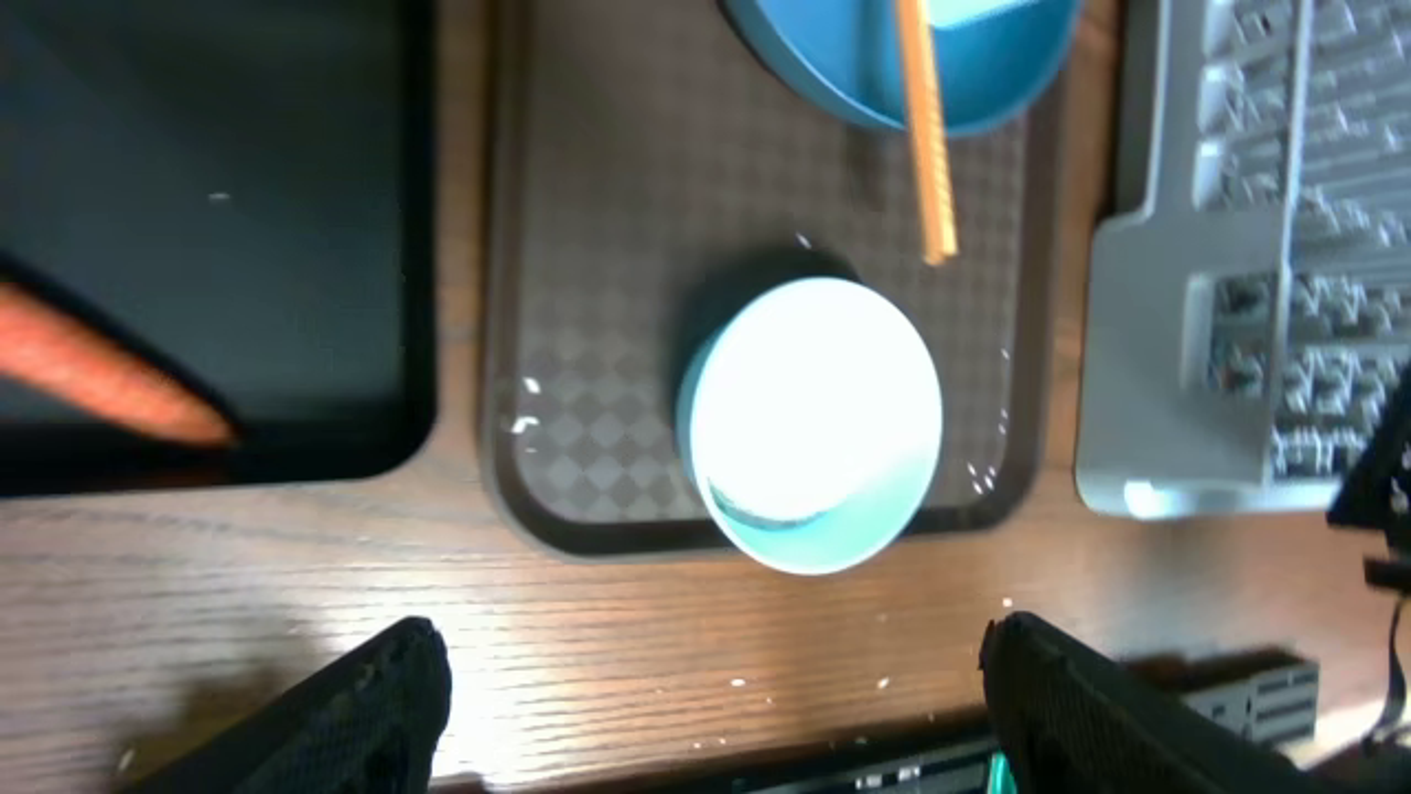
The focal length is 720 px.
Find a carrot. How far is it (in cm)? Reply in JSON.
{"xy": [60, 360], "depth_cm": 20.8}
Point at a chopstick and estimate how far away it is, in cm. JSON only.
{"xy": [933, 252], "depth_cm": 28.4}
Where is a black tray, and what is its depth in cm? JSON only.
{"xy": [217, 175], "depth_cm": 23.6}
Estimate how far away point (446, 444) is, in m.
0.275
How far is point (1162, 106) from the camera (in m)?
0.392
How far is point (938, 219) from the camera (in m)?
0.286
